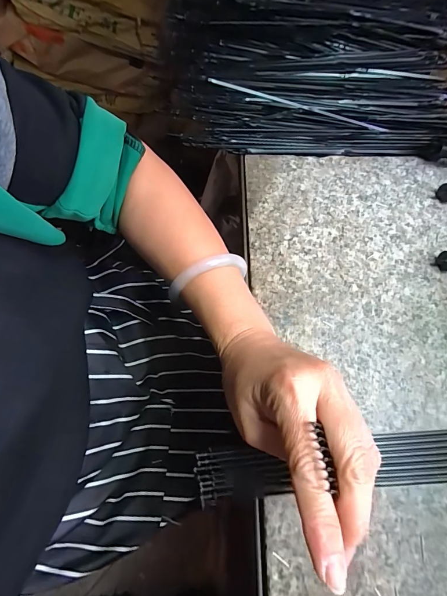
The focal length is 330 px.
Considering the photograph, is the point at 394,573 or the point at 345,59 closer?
the point at 394,573

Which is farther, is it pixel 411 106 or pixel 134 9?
pixel 134 9

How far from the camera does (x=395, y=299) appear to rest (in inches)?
12.16

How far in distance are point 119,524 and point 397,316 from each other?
37.1 cm

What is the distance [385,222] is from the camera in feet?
1.108

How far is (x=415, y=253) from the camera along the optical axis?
1.070 feet

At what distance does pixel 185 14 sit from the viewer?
0.397 m

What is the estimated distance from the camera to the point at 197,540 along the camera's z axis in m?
0.904

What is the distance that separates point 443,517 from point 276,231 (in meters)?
0.265

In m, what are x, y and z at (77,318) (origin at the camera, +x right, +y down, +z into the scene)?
(-0.143, 0.017, 0.325)

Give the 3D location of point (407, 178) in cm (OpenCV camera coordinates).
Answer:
(20.9, -13.8, 35.8)

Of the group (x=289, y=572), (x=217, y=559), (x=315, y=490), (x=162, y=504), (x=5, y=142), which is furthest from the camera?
(x=217, y=559)

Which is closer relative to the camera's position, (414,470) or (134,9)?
(414,470)

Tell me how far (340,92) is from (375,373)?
1.100 ft

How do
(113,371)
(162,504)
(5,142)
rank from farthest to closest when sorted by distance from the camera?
1. (162,504)
2. (113,371)
3. (5,142)

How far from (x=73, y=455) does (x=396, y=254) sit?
35.6 centimetres

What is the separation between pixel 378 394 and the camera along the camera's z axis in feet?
0.921

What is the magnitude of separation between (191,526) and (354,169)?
969mm

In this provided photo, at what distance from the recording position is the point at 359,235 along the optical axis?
13.05 inches

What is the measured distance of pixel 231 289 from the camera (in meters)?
0.250

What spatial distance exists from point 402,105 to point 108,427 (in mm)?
492

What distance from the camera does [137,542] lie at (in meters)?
0.380

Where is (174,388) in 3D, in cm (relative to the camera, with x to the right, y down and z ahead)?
(-6.5, 11.7, 44.8)
